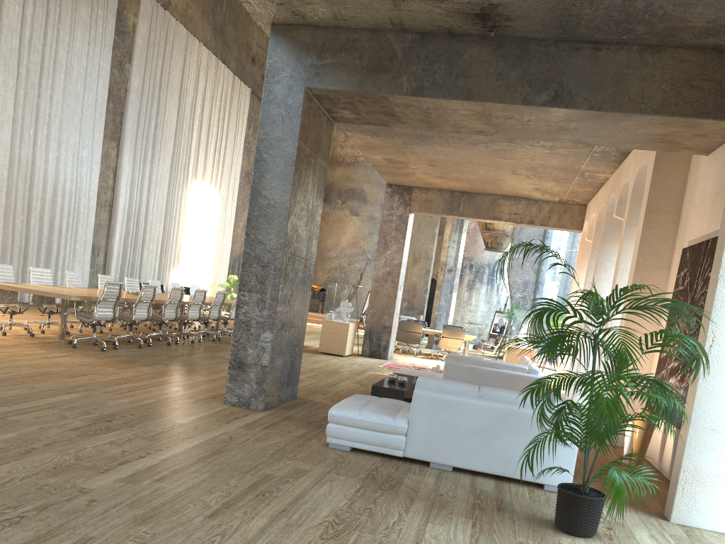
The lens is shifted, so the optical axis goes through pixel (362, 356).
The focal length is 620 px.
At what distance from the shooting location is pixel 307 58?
6.11 meters

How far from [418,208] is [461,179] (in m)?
1.62

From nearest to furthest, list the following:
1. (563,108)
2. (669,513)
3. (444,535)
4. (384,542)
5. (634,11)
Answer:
(384,542) < (444,535) < (669,513) < (634,11) < (563,108)

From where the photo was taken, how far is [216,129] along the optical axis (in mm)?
21983

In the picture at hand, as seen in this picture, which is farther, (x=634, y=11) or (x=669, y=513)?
(x=634, y=11)

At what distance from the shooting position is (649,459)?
6.74 m

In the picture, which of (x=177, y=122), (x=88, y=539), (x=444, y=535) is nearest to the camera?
(x=88, y=539)

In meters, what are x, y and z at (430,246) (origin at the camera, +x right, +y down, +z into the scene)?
(2.25, -3.60, 20.47)

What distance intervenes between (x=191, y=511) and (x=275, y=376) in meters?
3.23

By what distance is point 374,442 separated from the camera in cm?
522

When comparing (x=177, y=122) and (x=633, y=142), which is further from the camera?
(x=177, y=122)

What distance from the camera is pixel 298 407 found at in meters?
6.91

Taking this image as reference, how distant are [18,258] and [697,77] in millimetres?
13693

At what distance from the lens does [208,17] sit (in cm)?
2064

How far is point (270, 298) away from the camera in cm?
634

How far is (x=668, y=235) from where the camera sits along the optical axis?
7141 mm

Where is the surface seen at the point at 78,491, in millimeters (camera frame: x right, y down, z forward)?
(-1599, 763, 3499)

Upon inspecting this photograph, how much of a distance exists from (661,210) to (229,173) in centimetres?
1919

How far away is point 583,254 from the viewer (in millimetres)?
13001

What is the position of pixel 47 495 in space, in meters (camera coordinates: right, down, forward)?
(-1.71, 0.76, 3.38)

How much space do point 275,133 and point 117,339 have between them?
584 cm

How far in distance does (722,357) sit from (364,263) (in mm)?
23720
